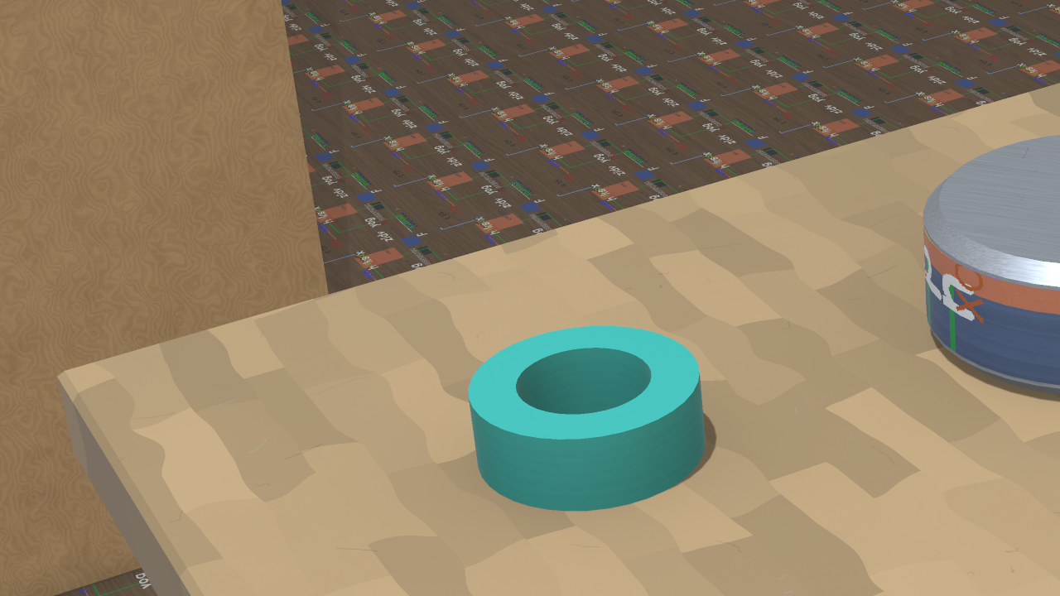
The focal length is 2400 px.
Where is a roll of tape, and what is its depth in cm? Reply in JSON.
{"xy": [588, 444], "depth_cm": 53.9}
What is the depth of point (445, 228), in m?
2.922
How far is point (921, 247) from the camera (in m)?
0.648
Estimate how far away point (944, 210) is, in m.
0.586
